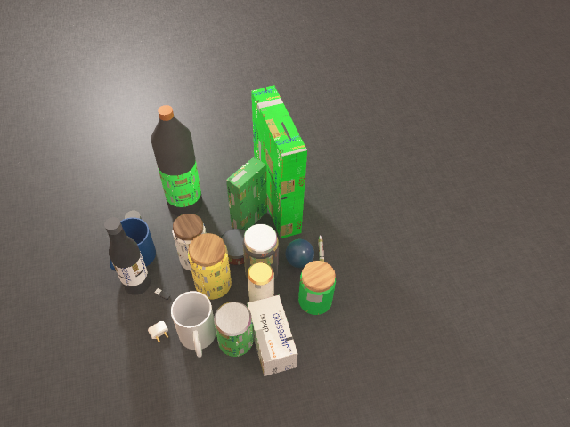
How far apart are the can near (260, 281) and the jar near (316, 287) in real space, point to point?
About 11.5 centimeters.

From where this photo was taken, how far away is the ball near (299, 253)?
About 117.6 centimeters.

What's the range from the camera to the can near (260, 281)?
About 104.8 centimeters.

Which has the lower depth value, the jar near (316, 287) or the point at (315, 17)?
The jar near (316, 287).

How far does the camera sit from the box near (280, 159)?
About 106.4 centimeters.

